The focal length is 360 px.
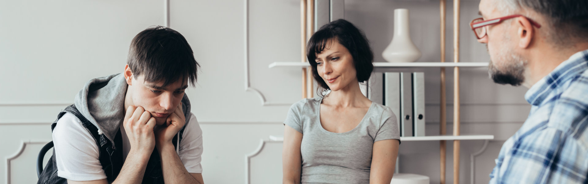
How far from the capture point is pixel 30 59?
2043 millimetres

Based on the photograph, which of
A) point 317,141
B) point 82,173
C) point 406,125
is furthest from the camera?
point 406,125

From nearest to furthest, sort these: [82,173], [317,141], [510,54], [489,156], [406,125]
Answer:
1. [510,54]
2. [82,173]
3. [317,141]
4. [406,125]
5. [489,156]

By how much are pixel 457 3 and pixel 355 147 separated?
1.27 meters

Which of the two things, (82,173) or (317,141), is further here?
(317,141)

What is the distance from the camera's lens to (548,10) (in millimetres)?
655

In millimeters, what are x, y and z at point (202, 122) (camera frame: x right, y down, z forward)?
(-547, 184, 2158)

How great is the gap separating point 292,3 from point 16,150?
71.0 inches

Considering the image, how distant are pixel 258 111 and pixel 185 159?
2.97 feet

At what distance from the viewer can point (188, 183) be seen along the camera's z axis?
1.21 meters

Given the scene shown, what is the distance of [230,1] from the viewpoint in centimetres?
218

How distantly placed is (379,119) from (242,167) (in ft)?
3.76

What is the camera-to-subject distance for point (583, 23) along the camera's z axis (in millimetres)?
655

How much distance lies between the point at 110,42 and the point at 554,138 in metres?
2.15

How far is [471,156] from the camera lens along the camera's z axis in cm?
234

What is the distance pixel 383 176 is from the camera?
1251mm

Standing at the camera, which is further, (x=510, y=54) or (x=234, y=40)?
(x=234, y=40)

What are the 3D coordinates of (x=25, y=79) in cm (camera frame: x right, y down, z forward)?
(-152, -7, 204)

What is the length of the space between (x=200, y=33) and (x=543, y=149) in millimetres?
1918

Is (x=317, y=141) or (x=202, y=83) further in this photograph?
(x=202, y=83)

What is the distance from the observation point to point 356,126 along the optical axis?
133 centimetres

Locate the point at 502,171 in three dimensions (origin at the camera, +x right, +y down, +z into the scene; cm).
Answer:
(34, 13, 59)

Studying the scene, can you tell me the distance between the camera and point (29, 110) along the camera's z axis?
205 cm
